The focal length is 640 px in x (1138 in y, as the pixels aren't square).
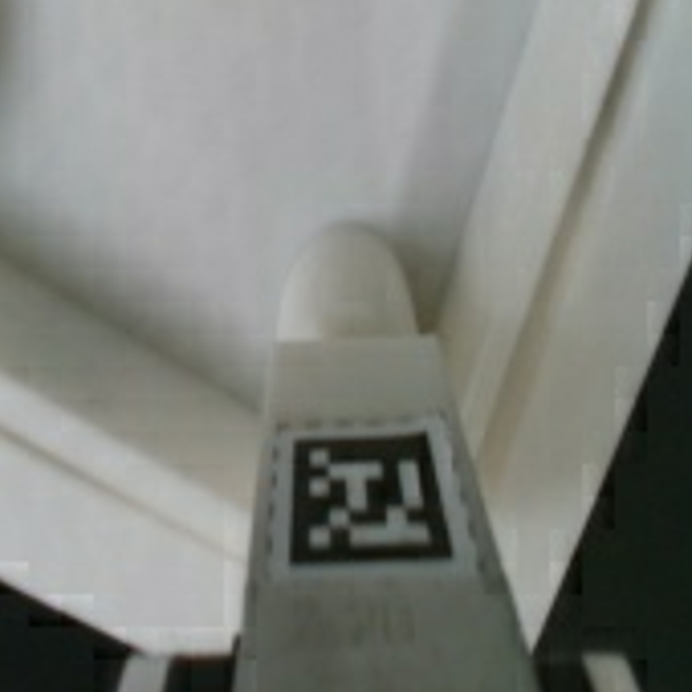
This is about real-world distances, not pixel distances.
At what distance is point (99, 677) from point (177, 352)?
0.067m

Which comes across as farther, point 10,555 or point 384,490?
point 10,555

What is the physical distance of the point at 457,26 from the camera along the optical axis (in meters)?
0.134

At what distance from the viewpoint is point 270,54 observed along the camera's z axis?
133mm

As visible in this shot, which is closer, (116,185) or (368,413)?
(368,413)

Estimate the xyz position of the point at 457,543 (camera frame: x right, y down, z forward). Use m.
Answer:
(0.013, 0.013, 0.076)

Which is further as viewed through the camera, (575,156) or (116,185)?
(116,185)

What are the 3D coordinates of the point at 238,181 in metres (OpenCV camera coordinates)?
(-0.023, -0.020, 0.139)

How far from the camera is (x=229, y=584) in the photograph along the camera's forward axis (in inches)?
5.38

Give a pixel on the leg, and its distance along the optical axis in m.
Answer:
(364, 523), 0.079 m

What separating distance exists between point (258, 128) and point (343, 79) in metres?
0.019

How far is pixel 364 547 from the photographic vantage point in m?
0.076

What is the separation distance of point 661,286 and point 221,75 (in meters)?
0.089

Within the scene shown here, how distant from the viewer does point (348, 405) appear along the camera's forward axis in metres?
0.094

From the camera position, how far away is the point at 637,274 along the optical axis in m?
0.122

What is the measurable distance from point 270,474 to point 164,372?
6.8cm

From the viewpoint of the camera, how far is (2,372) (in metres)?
0.122

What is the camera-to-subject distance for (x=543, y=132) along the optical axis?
119mm
